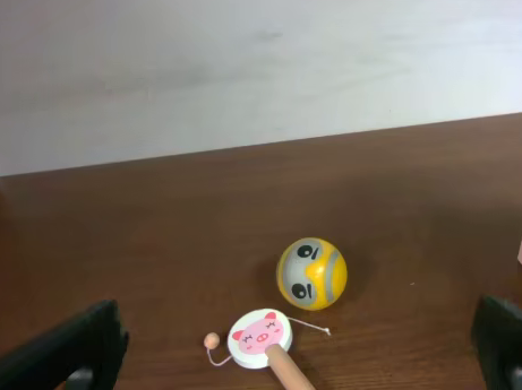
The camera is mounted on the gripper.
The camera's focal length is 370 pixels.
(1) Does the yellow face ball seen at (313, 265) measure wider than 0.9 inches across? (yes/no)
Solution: Yes
